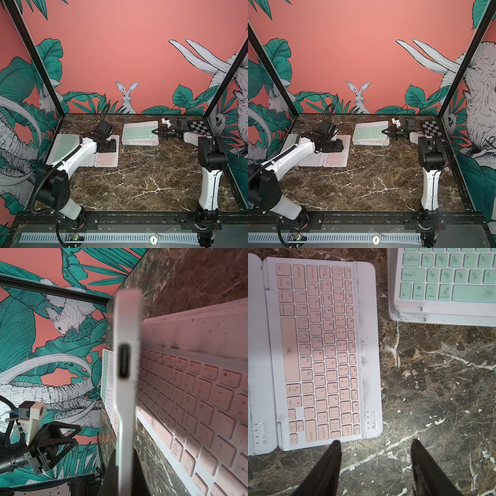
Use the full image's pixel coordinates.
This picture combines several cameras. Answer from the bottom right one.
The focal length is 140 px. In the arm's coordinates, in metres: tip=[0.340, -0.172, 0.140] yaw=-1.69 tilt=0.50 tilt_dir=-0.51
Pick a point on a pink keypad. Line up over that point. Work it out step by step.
Pink keypad: pixel (325, 351)
Where the gripper would land: (358, 402)
Gap right in the picture ~ -0.049 m
Gap up in the picture ~ 0.075 m
Picture right, in the arm's axes = (cos(yaw), sin(yaw)) = (cos(-1.69), sin(-1.69)) = (-0.119, -0.993)
Picture up, in the arm's axes = (-sin(yaw), cos(yaw)) = (0.993, -0.119)
Move = gap right * picture right + gap up * picture up = -0.049 * (-0.119, -0.993) + 0.075 * (0.993, -0.119) = (0.080, 0.040) m
New position = tip + move = (0.340, -0.172) + (0.080, 0.040) = (0.420, -0.132) m
Length of the move = sqrt(0.080**2 + 0.040**2) = 0.089 m
Lined up already (within 0.02 m)? 0.089 >= 0.02, so no
